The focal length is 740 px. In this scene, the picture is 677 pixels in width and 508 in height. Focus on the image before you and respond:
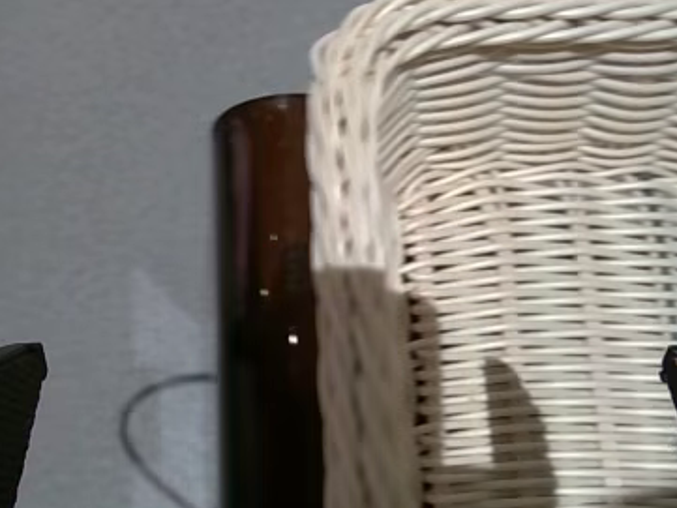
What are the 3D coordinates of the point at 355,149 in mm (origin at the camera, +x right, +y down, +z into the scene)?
(4, -24, 170)

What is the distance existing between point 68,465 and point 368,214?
1.503 ft

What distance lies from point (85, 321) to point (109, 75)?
0.701ft

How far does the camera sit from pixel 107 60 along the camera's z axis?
0.63 m

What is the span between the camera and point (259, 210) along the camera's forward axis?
214 millimetres

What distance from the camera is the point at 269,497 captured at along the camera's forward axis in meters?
0.19

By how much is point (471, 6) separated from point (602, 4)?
0.103 ft

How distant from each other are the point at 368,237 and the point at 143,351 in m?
0.43

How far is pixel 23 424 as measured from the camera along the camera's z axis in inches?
3.95

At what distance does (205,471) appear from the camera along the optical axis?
0.54m

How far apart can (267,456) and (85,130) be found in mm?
485

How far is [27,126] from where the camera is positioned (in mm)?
610

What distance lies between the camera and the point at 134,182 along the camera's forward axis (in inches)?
23.42

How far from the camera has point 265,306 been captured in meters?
0.20

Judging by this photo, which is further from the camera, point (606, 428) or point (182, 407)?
point (182, 407)

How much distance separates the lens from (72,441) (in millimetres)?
540

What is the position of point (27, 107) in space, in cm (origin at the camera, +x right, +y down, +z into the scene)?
(-26.7, -12.6, 61.4)

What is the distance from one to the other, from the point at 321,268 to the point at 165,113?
48.3cm

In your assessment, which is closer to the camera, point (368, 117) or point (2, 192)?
point (368, 117)

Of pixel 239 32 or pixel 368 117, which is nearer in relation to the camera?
pixel 368 117

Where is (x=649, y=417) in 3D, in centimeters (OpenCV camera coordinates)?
(8.9, 4.7, 21.5)
